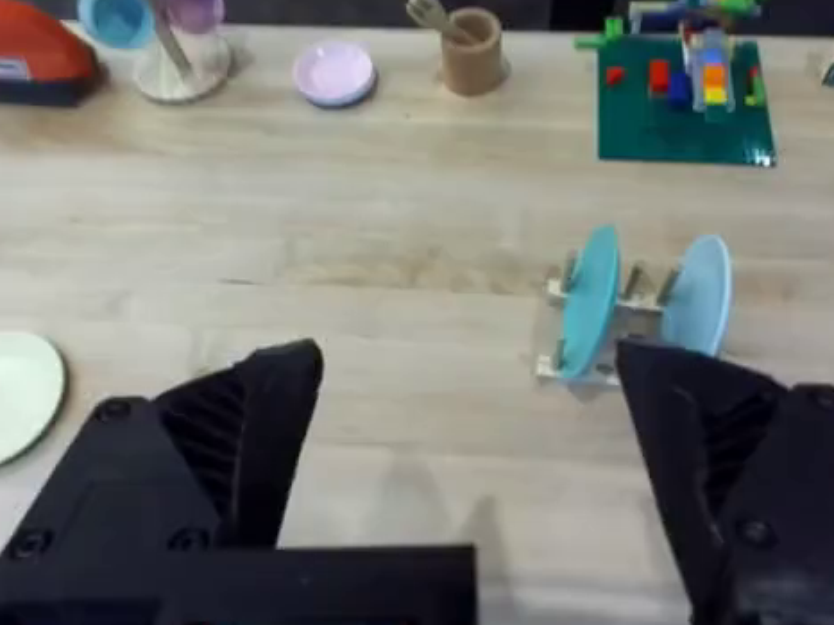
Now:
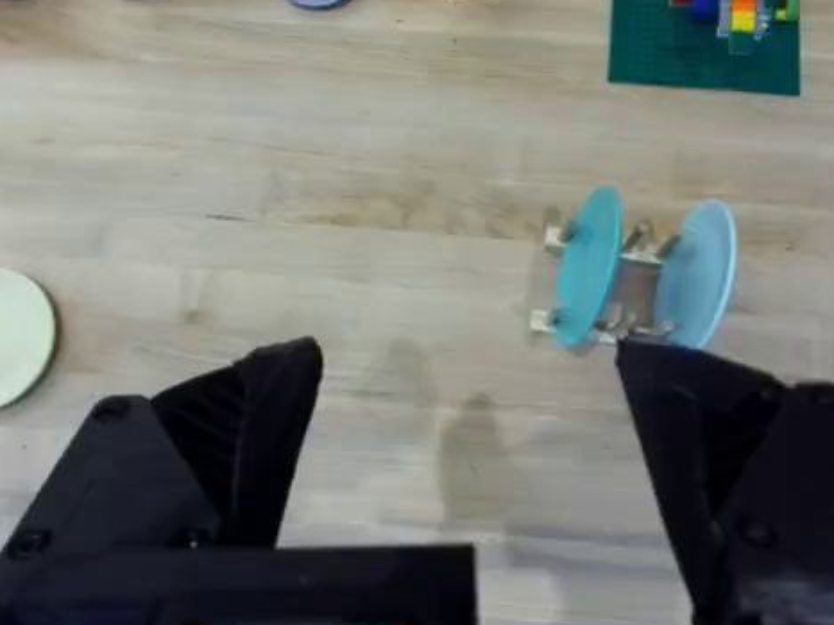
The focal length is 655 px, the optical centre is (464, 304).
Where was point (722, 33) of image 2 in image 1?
[698, 107]
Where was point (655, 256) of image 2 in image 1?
[656, 303]
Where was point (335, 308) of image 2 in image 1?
[342, 362]
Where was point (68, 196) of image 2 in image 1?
[93, 266]
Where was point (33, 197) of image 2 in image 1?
[59, 268]
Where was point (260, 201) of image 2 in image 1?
[274, 266]
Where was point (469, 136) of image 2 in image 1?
[472, 207]
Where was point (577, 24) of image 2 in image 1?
[566, 114]
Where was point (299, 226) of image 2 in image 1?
[310, 288]
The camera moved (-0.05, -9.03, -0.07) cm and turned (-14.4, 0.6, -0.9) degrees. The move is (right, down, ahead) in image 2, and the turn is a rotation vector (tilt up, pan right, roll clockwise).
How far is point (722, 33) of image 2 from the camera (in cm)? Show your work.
Same point in image 1: (698, 107)
Lens distortion: small
With the camera's turn undone = (698, 107) rotated by (14.4, -0.6, 0.9) degrees = (722, -86)
Shift in y = -86 - 33 = -119 px
Pixels from centre = -86 - 304 = -390 px
Depth = (focal length × move down - pixels from centre × move ahead) / shift = (655 × (-9.03) - (-390) × (-0.07)) / (-119) = (-5914.65 - 27.3) / (-119) = -5941.95 / (-119) = 49.9 cm
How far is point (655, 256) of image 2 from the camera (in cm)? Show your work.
Same point in image 1: (656, 303)
Lens distortion: small
With the camera's turn undone = (656, 303) rotated by (14.4, -0.6, 0.9) degrees = (656, 138)
Shift in y = 138 - 256 = -118 px
Pixels from centre = 138 - 304 = -166 px
Depth = (focal length × move down - pixels from centre × move ahead) / shift = (655 × (-9.03) - (-166) × (-0.07)) / (-118) = (-5914.65 - 11.62) / (-118) = -5926.27 / (-118) = 50.2 cm
